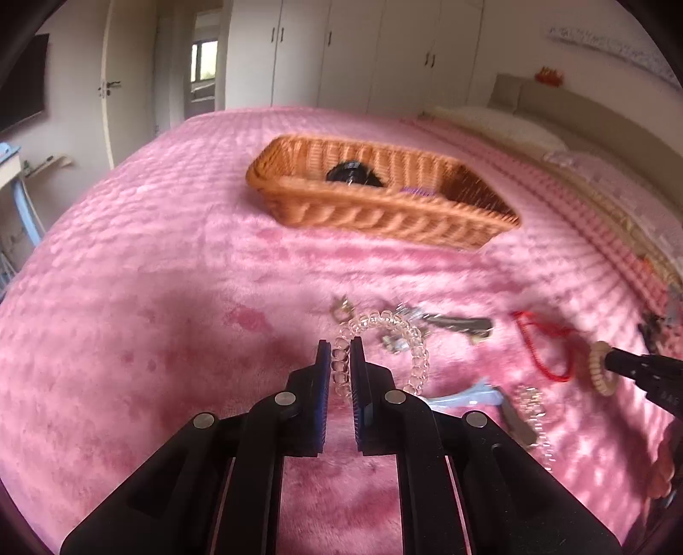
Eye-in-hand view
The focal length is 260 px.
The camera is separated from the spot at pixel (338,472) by 104 mm.
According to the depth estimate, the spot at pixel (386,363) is 157 mm from the camera.
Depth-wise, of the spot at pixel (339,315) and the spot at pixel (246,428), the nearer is the spot at pixel (246,428).
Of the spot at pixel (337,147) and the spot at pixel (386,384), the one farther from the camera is the spot at pixel (337,147).
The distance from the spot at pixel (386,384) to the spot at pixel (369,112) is 2249 mm.
